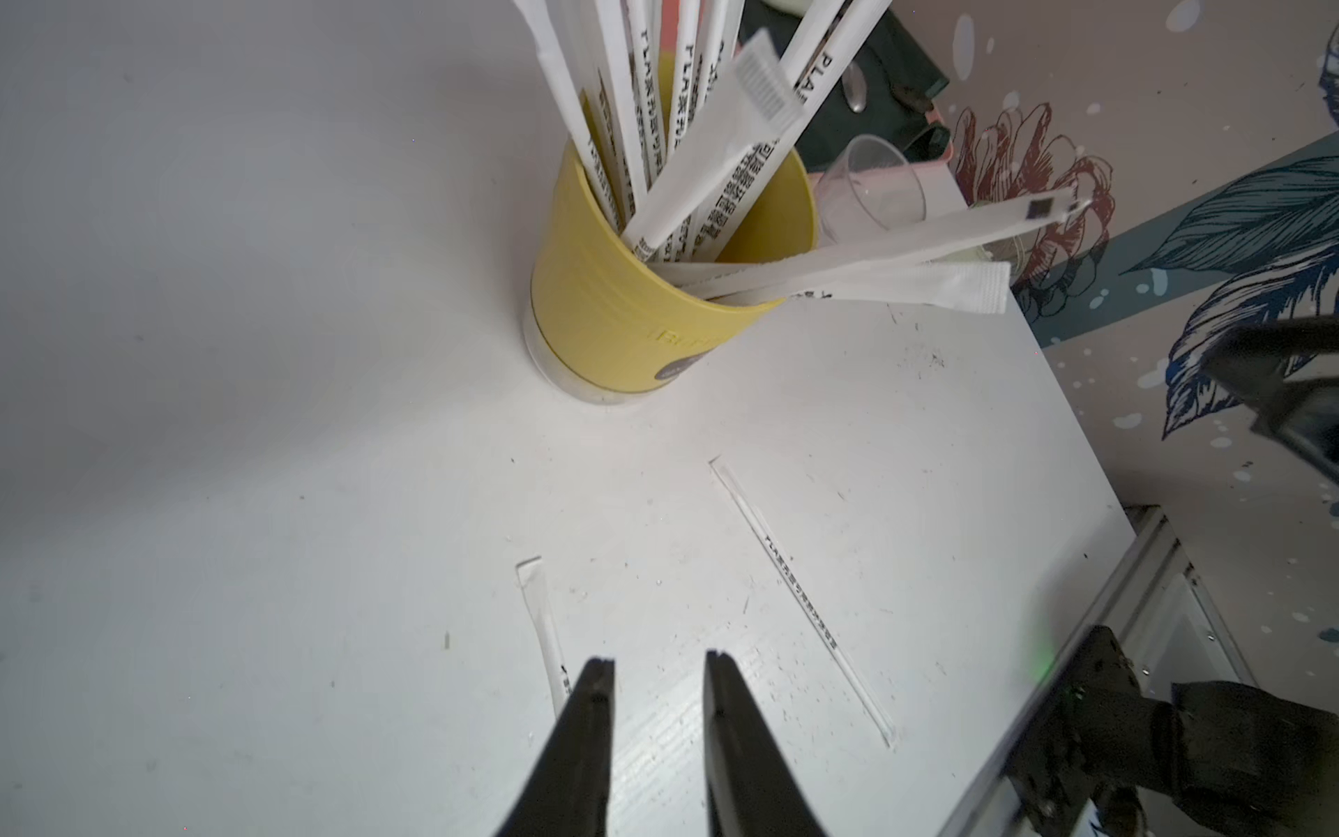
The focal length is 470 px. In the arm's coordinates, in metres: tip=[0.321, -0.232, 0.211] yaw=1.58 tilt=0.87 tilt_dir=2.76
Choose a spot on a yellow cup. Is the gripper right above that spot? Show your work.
Yellow cup: at (621, 329)
Spot straight below the gripper: (518, 609)
Offset right in the picture ~ 0.017 m
Offset up in the picture ~ 0.115 m
Picture right, in the arm's axes = (cos(yaw), sin(yaw)) = (cos(1.58), sin(1.58)) = (-0.009, 1.000)
Picture up, in the arm's axes = (-sin(yaw), cos(yaw)) = (-1.000, -0.009)
Move = offset right * picture right + offset up * picture up = 0.017 * (-0.009, 1.000) + 0.115 * (-1.000, -0.009) = (-0.115, 0.016) m
Goal = tip + move = (0.321, -0.232) + (-0.115, 0.016) = (0.206, -0.216) m
Length of the move = sqrt((-0.115)**2 + 0.016**2) = 0.116 m
Lined up (within 0.02 m)? 0.116 >= 0.02, so no
